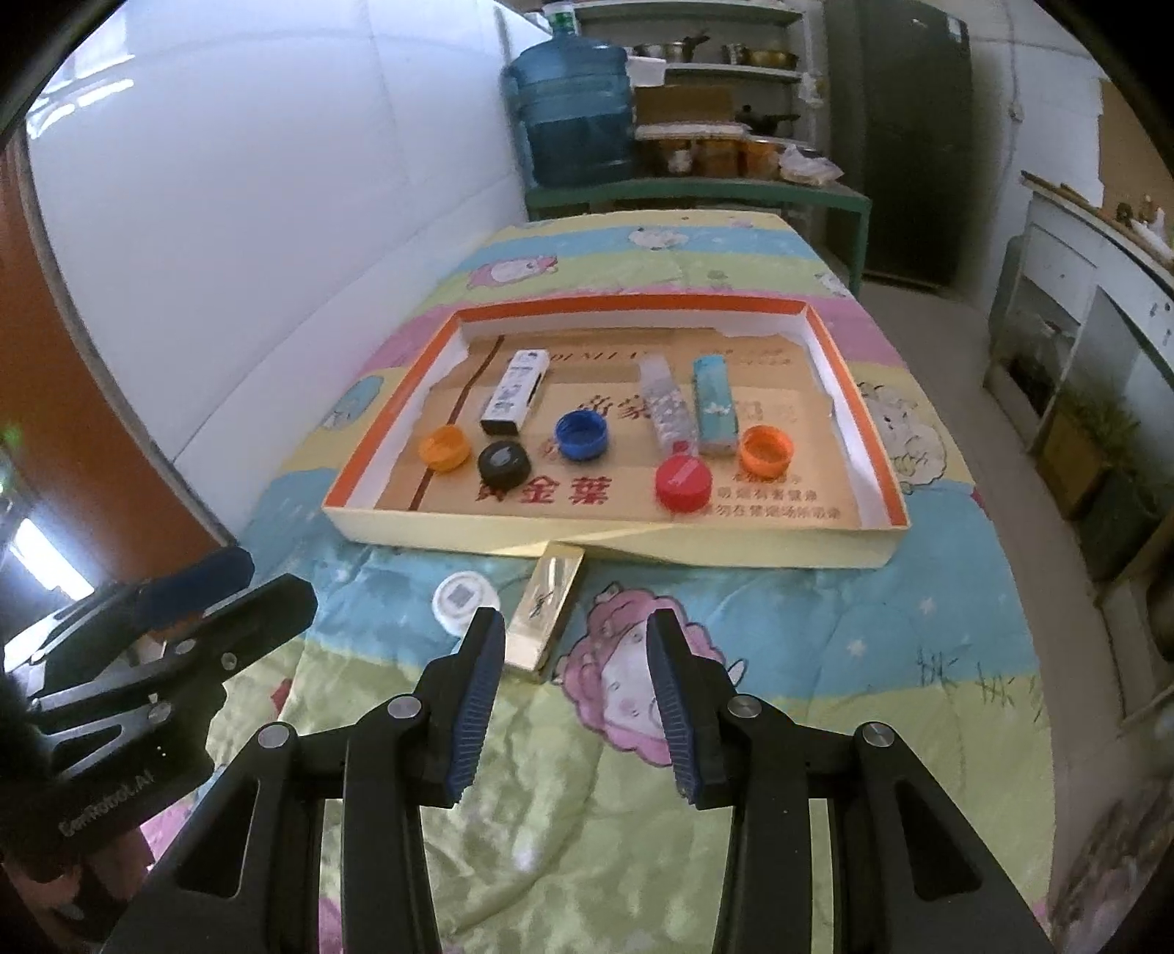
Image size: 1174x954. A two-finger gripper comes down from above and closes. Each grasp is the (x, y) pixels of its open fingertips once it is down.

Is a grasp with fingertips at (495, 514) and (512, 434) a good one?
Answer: No

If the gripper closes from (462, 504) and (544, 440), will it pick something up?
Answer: Yes

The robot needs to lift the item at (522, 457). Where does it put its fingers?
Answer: [[473, 467], [542, 476]]

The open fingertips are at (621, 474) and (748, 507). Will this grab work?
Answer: Yes

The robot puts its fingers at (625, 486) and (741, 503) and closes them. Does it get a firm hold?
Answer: Yes

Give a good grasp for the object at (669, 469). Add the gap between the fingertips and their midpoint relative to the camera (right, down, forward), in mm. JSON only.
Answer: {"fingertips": [[636, 486], [731, 491]], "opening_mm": 50, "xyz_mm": [54, -7, 232]}

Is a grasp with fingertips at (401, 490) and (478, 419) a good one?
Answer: Yes

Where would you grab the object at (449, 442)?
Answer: [[422, 494], [471, 421]]

